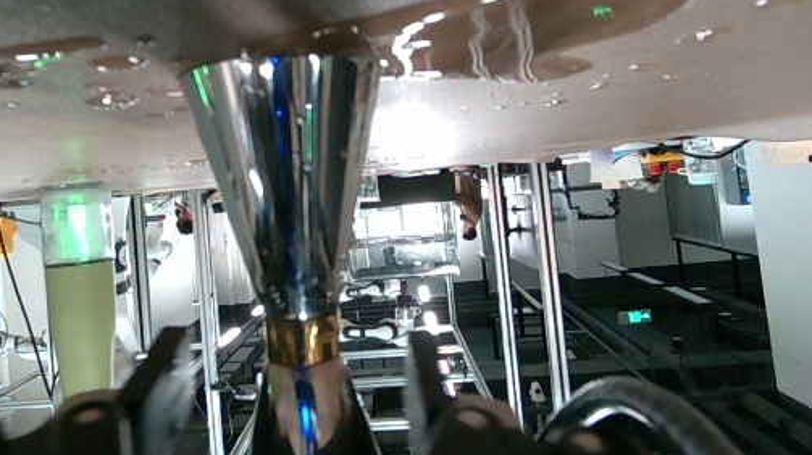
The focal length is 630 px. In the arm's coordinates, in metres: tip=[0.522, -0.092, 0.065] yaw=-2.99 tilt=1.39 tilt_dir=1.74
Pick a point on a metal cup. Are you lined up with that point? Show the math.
Metal cup: pixel (289, 179)
Going straight down, the gripper lands at: (270, 122)
Gap right in the picture ~ 0.008 m
Gap up in the picture ~ 0.057 m (measured parallel to the ground, though from here the point appears below the landing spot)
Picture right, in the arm's axes = (cos(yaw), sin(yaw)) = (cos(-2.99), sin(-2.99)) = (-0.989, -0.151)
Picture up, in the arm's axes = (-sin(yaw), cos(yaw)) = (0.151, -0.989)
Move = gap right * picture right + gap up * picture up = 0.008 * (-0.989, -0.151) + 0.057 * (0.151, -0.989) = (0.001, -0.058) m
Goal = tip + move = (0.522, -0.092) + (0.001, -0.058) = (0.523, -0.150) m
Length of the move = sqrt(0.001**2 + (-0.058)**2) = 0.058 m
Lined up (within 0.02 m)? 0.058 >= 0.02, so no
